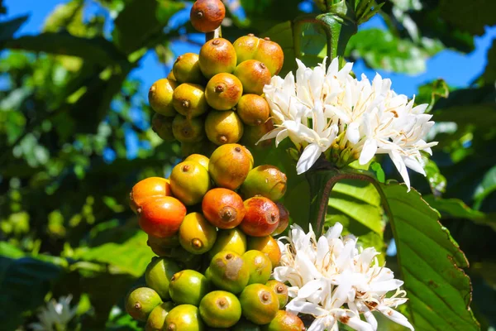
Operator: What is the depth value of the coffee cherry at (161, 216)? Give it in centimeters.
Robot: 26.4
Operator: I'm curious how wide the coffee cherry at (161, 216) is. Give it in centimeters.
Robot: 1.5
